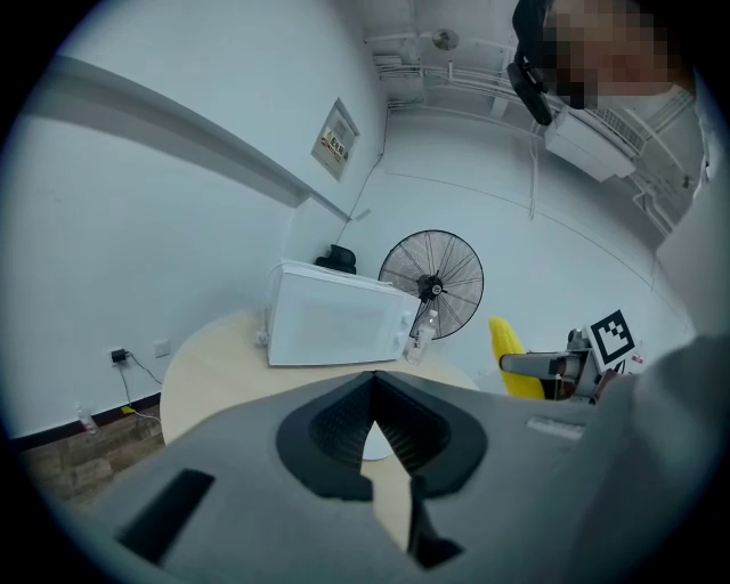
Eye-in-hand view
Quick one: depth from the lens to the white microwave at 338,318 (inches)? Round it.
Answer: 18in.
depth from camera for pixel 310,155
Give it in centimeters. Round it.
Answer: 97cm.
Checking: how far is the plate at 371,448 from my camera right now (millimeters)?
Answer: 250mm.
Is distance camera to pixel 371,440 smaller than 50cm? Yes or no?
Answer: Yes.
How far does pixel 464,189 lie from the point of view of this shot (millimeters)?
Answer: 1496mm.
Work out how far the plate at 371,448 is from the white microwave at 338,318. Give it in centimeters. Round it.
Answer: 31cm.
